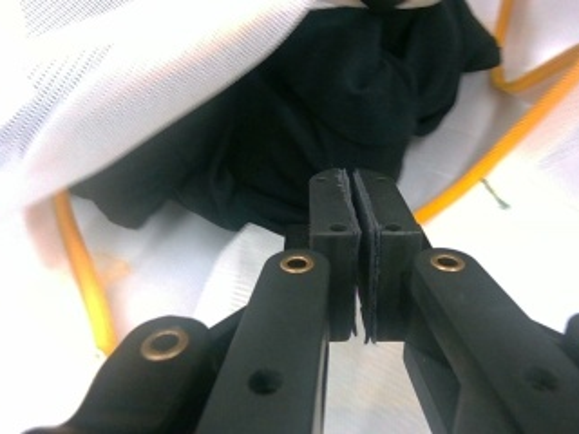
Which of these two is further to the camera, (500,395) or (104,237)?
(104,237)

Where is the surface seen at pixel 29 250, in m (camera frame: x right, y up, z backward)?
(-0.102, -0.013, -0.163)

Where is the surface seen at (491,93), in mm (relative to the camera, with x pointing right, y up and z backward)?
(97, 60, -180)

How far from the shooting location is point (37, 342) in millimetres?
140

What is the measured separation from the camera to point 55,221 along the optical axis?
17.0 centimetres

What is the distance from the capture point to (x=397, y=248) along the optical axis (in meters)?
0.070

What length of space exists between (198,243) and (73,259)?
0.047 meters

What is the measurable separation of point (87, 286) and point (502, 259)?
0.487 ft

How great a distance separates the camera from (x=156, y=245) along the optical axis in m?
0.154

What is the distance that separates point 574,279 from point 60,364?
17.4cm

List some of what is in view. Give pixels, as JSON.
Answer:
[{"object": "black garment", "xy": [330, 109]}]

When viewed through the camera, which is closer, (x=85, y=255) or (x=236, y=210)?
(x=236, y=210)

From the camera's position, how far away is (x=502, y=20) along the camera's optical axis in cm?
19.9

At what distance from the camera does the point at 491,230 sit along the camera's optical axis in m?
0.140

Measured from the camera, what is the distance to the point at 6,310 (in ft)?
0.489

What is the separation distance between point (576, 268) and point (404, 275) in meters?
0.096

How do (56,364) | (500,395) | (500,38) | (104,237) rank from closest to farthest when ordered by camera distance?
1. (500,395)
2. (56,364)
3. (104,237)
4. (500,38)

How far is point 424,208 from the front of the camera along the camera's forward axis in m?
0.147
